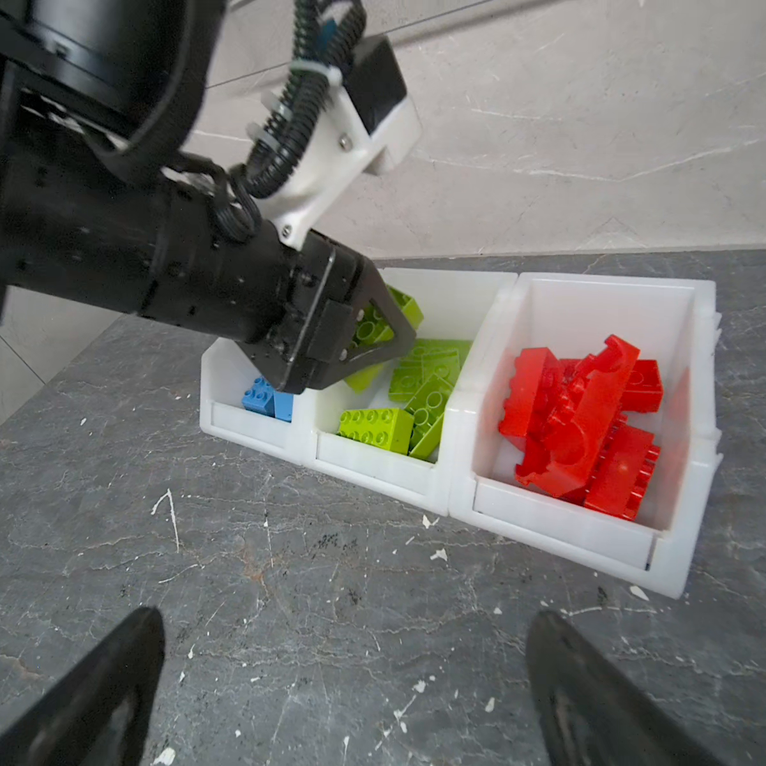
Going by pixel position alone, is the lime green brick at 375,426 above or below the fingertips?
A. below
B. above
B. above
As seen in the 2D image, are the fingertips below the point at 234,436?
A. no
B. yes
B. yes
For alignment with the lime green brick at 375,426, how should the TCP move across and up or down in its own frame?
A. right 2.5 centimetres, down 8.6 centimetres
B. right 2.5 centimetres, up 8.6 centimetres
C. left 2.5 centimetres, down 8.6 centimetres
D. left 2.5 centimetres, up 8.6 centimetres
A. right 2.5 centimetres, down 8.6 centimetres
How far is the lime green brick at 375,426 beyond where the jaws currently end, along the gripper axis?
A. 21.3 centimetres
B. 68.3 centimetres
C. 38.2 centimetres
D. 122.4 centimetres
A. 21.3 centimetres
